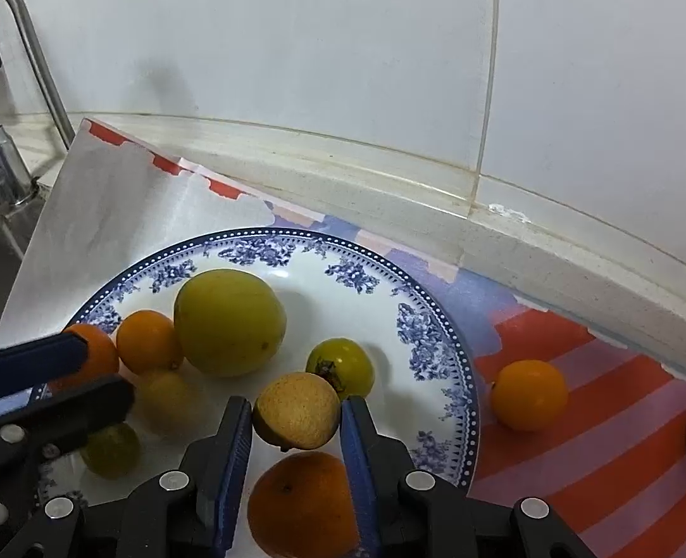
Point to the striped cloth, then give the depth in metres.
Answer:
(605, 372), 0.167 metres

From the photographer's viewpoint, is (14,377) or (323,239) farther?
(323,239)

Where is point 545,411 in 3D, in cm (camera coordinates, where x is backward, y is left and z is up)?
(-14.1, -8.6, -5.3)

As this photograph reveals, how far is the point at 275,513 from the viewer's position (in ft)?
0.348

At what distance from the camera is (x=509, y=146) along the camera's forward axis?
0.551ft

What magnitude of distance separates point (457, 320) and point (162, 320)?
14.6cm

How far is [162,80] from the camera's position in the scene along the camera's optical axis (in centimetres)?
25.1

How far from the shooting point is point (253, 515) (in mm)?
110

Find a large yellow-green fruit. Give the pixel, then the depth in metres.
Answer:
(230, 322), 0.152 metres

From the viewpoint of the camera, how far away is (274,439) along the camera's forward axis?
0.361ft

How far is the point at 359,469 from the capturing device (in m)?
0.089

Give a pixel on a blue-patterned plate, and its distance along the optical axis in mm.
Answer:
(436,348), 175 mm

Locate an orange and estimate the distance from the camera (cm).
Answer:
(302, 508), 10.6 cm

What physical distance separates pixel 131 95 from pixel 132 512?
335mm

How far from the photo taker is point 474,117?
0.168 m

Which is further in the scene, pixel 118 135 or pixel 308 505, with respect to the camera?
pixel 118 135

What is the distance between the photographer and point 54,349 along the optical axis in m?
0.118

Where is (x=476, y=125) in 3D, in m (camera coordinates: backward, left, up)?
(-0.171, -0.066, 0.074)

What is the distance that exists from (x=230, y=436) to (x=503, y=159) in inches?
6.61

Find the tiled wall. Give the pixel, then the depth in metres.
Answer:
[353, 25], 0.163 metres

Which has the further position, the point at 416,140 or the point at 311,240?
the point at 311,240

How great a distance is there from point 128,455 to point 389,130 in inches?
7.89

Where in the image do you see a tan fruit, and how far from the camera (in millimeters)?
[296, 410], 111 millimeters
